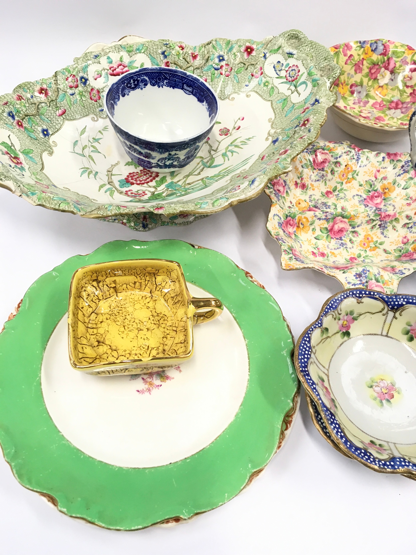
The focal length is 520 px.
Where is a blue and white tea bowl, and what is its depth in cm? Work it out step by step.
Position in the image: (161, 116)
Edges: (105, 96), (208, 132)
Size in the image = √((208 - 105)² + (132 - 96)²) = 109 px
Physical size ≈ 9.6 cm
Distance from the camera = focal length · physical size / size in the image = 520 · 9.6 / 109 = 45.8 cm
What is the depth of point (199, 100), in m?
0.46
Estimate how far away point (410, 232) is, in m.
0.49
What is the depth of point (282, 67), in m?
0.46
